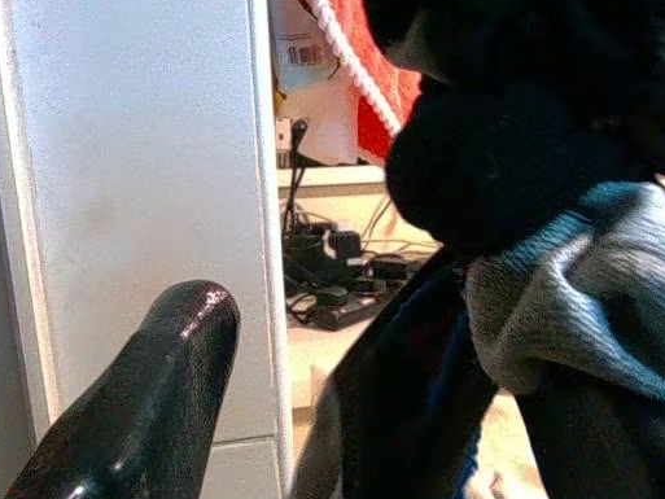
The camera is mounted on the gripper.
Which object lies further away from the lens, the spot at x=171, y=214 or the spot at x=621, y=254?
Answer:
spot at x=171, y=214
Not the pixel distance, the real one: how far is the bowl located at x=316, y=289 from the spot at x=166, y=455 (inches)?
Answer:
No bowl visible
